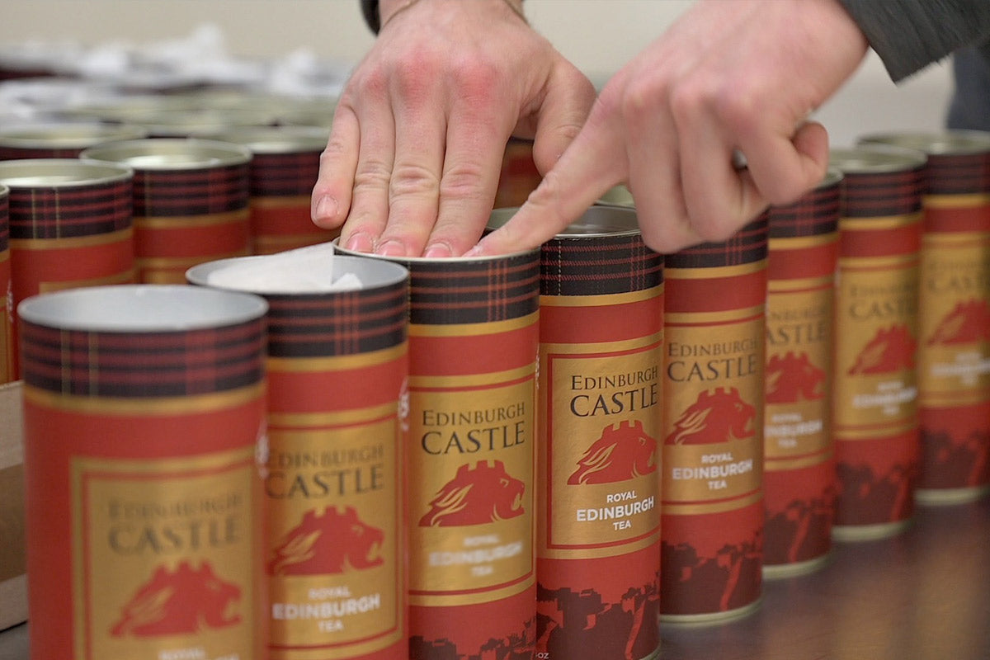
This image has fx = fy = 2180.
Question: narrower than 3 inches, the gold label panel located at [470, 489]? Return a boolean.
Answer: True

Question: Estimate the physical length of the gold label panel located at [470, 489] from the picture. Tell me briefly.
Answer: About 3.3 inches, I think.

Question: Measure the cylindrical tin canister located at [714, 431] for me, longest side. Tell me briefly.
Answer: around 6.2 inches

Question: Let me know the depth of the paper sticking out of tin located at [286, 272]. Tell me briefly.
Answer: About 31.6 inches from the camera.

